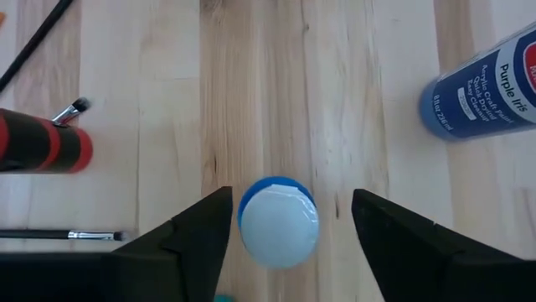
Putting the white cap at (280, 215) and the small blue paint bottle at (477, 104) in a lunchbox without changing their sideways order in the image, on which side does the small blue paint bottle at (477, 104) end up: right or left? Right
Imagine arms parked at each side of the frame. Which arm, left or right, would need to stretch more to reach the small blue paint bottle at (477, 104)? Left
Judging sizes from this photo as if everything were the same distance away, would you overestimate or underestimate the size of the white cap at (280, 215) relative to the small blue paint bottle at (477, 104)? Overestimate
